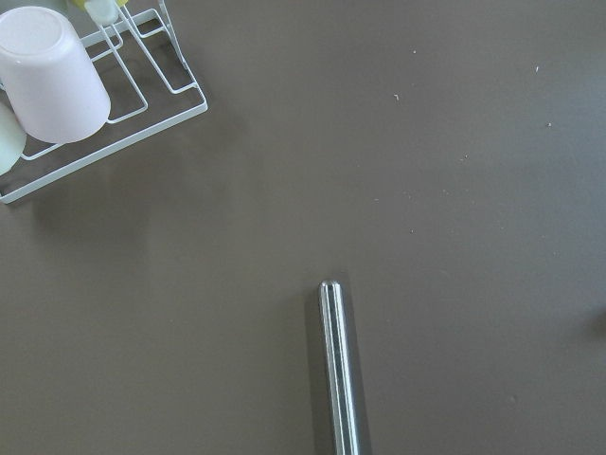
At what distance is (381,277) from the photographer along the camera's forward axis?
448mm

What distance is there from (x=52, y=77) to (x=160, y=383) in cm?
27.5

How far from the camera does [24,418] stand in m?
0.396

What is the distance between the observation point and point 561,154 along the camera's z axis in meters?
0.494

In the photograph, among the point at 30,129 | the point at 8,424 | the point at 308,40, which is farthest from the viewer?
the point at 308,40

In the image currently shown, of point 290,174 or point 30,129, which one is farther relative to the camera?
point 290,174

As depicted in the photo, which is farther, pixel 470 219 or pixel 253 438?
pixel 470 219

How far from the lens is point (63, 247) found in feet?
1.423

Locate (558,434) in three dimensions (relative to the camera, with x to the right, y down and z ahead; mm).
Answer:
(247, 198, 424)

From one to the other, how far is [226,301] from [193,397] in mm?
92

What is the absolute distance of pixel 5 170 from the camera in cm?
36.7

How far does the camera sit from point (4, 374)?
40.3cm

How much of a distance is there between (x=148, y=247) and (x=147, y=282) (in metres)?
0.035

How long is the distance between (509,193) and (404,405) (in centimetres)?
25.0

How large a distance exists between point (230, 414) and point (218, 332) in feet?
0.249

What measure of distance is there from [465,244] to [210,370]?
0.941ft

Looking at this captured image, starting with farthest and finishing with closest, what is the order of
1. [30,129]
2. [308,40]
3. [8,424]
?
1. [308,40]
2. [8,424]
3. [30,129]

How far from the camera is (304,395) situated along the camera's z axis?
1.367 ft

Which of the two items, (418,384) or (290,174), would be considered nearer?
(418,384)

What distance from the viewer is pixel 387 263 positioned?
1.482 feet

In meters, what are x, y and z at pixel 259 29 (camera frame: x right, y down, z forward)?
(-0.050, -0.229, 0.505)

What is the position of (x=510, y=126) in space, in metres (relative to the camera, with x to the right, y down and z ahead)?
(0.234, -0.117, 0.498)

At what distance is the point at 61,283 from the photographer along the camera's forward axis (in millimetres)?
426
